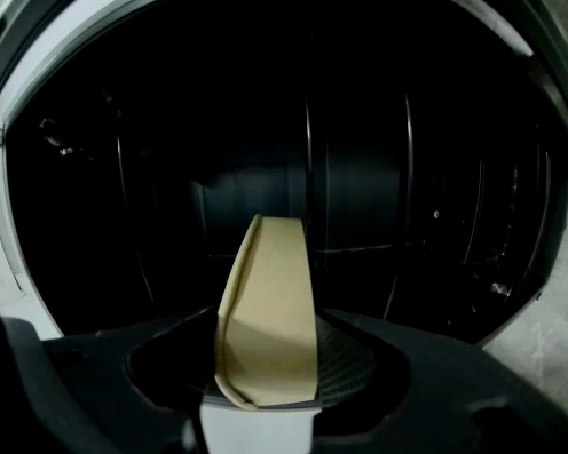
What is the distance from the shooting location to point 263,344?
0.08 metres

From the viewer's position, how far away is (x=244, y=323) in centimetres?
8.2

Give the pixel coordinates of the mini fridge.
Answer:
(183, 162)

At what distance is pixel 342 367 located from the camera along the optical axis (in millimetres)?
65

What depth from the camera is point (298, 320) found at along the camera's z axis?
0.287 feet

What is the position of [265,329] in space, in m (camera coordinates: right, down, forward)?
(-0.009, 0.053, 0.081)

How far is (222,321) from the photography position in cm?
8.0

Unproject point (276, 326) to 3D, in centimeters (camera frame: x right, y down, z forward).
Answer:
(-0.3, 5.2, 8.3)

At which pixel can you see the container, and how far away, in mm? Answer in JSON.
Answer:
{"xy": [267, 307], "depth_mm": 91}

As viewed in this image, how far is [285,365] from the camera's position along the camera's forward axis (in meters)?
0.07

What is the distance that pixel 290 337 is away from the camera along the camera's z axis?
8.0 cm

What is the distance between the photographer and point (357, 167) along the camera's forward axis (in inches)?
12.47
